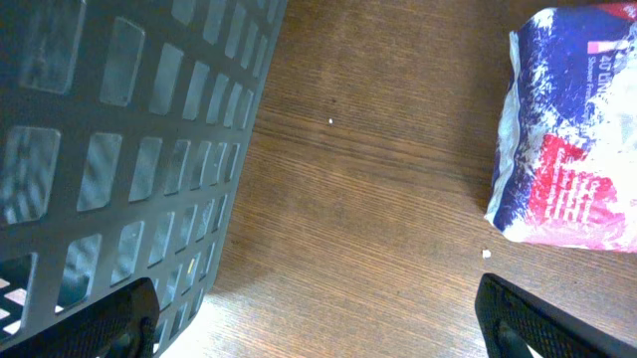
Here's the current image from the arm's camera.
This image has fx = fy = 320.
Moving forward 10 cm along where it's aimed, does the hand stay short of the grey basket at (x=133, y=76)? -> No
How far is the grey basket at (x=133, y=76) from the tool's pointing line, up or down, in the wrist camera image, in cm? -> Just 5.5 cm up.
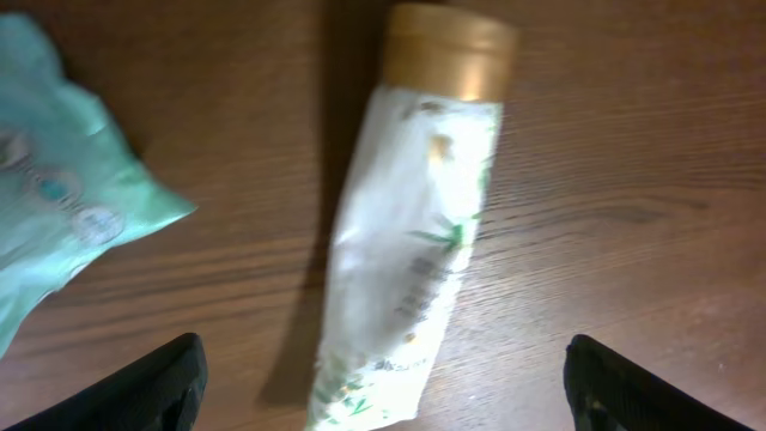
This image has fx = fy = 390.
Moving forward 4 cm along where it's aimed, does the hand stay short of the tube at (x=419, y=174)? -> Yes
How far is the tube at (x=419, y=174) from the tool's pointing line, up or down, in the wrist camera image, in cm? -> Just 2.2 cm up.
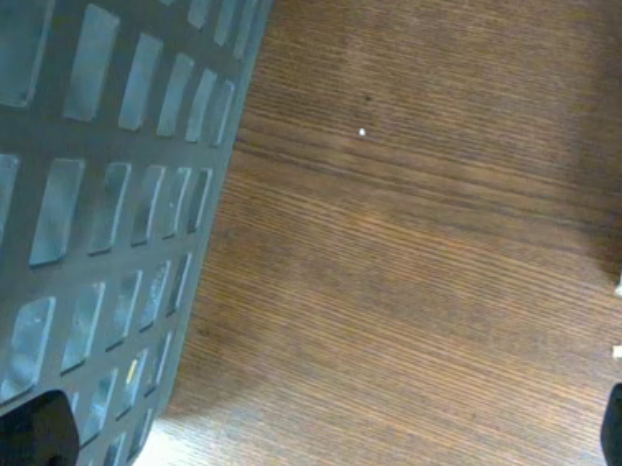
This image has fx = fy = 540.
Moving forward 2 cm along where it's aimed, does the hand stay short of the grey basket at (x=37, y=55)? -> Yes
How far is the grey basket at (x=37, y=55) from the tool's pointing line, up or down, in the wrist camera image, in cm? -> Just 5.6 cm up.
